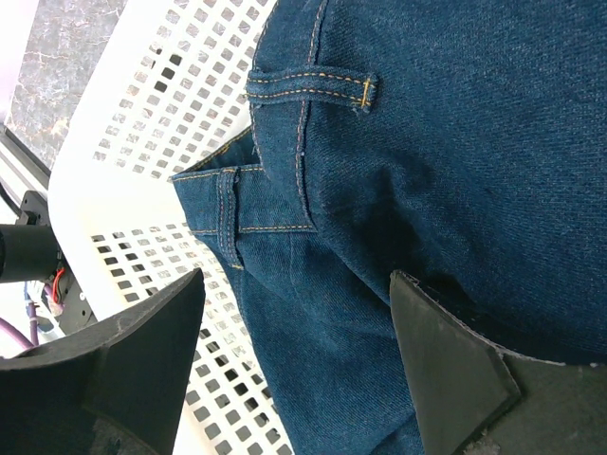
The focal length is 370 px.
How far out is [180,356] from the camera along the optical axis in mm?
117

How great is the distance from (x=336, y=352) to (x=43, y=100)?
0.505 m

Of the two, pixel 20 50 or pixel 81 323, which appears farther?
pixel 20 50

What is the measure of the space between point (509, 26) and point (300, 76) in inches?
2.78

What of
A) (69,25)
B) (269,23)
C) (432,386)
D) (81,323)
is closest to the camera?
(432,386)

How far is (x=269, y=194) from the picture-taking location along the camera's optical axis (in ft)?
0.689

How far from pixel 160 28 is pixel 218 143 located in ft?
0.291

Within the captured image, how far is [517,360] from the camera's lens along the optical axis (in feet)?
0.207

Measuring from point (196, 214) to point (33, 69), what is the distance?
43.8 centimetres

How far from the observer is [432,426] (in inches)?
4.07

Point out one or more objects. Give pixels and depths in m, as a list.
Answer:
- denim skirt (455, 142): 0.114 m
- basket (142, 123): 0.254 m

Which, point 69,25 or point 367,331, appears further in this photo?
point 69,25

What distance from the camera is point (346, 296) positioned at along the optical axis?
179 millimetres

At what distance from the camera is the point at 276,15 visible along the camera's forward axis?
6.06 inches

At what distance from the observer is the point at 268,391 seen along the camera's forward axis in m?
0.210

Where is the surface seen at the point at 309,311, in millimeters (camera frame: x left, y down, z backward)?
(-4, 43, -190)

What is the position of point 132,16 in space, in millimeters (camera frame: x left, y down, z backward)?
(100, -125, -216)

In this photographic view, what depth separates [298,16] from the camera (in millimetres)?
143
